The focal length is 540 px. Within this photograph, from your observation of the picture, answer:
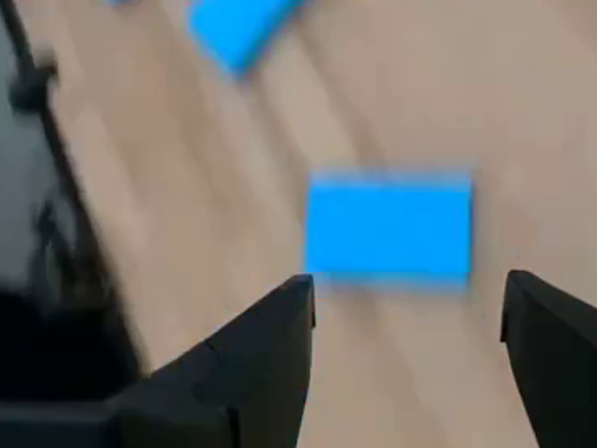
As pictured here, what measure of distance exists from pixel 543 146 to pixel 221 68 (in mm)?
241

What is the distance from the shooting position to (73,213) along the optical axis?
0.464m

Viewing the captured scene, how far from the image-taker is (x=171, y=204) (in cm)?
42.3

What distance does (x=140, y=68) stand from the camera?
1.467 feet

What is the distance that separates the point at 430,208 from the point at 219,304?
17.1 cm

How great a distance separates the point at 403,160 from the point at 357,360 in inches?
5.23

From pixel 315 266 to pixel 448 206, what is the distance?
3.64 inches

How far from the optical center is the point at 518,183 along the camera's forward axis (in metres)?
0.308

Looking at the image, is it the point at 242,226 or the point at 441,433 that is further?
the point at 242,226

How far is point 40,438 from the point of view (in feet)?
0.122

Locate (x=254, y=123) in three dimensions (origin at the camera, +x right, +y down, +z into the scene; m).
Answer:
(-0.031, -0.073, 0.394)

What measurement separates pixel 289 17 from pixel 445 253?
0.205 m

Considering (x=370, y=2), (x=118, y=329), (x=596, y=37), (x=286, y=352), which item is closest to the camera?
(x=286, y=352)

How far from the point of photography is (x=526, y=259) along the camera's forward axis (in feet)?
0.995

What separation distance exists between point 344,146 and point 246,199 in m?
0.083

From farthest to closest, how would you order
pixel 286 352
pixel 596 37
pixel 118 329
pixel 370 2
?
pixel 118 329 > pixel 370 2 > pixel 596 37 > pixel 286 352

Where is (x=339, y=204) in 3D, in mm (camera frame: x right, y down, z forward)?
(27, -12, 342)

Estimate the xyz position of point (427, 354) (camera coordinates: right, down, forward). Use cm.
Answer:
(8.0, 8.0, 32.7)

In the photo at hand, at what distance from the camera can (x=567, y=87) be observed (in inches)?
11.72

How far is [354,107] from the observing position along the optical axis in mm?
359

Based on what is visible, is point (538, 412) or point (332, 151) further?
point (332, 151)

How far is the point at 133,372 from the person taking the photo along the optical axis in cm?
42.8

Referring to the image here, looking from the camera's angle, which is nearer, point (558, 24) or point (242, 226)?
point (558, 24)
